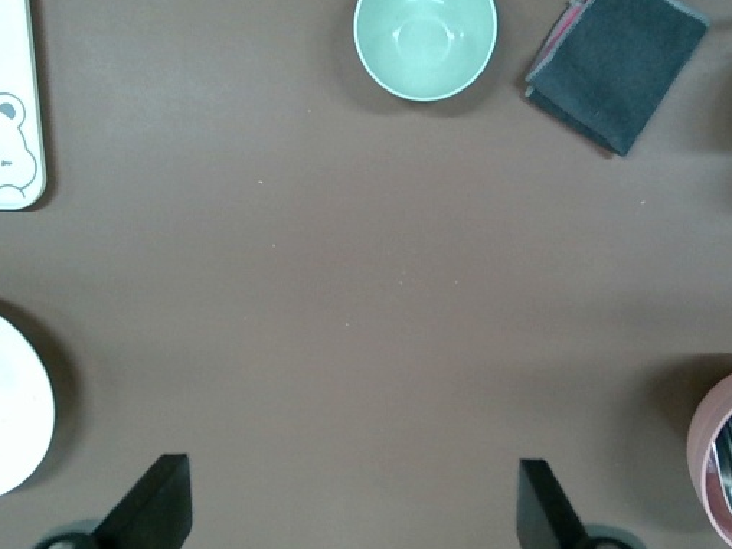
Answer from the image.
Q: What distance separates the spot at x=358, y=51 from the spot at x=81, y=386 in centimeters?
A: 44.1 cm
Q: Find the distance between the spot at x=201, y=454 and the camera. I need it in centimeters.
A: 60.0 cm
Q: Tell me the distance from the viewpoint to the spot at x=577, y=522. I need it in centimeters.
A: 11.6 cm
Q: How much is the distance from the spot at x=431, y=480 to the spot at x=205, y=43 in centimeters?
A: 48.8 cm
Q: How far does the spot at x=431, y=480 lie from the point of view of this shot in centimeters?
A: 58.6 cm
